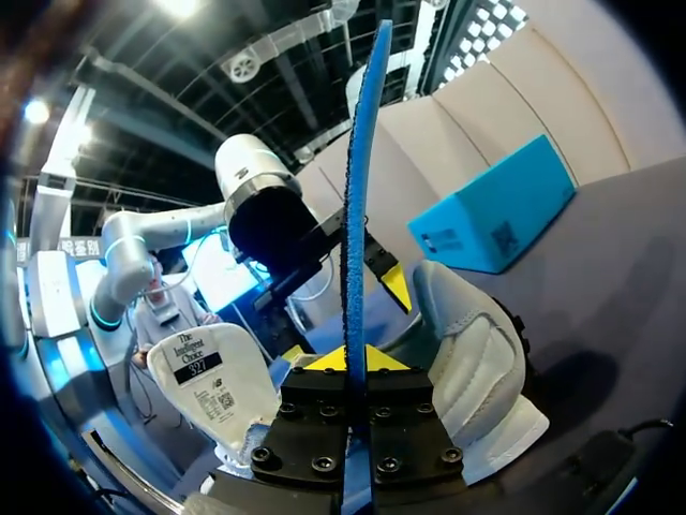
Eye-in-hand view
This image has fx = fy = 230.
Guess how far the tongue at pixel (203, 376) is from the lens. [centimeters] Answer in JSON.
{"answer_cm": 10.7}
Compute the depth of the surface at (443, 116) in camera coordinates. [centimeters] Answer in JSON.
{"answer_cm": 175.3}
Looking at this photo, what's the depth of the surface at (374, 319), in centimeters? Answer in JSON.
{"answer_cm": 53.3}
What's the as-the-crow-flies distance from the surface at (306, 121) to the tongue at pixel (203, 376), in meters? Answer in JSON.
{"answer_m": 5.996}
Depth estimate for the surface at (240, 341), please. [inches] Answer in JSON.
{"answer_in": 5.2}
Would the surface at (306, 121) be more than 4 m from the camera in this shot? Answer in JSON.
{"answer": true}
